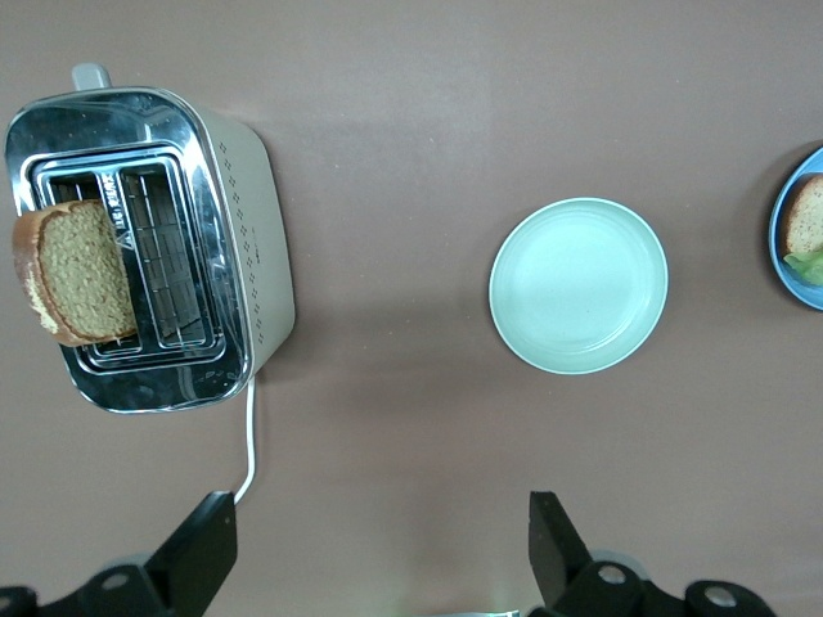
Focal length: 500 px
[request] Actual length of the slice at (70, 269), please.
[reply] 101 millimetres
[request] What's the minimum gripper opening that fits around the mint-green plate at (579, 286)?
[reply] 198 millimetres
[request] The blue plate at (790, 279) and the slice at (70, 269): which is further from the camera?
[reply] the blue plate
[request] What distance is there between the slice at (70, 269) and the mint-green plate at (579, 286)?
[reply] 484 millimetres
[request] How wide does the slice at (70, 269) measure?
[reply] 70 millimetres
[request] What depth would a depth sensor at the camera report for the mint-green plate at (579, 286)?
[reply] 568 millimetres
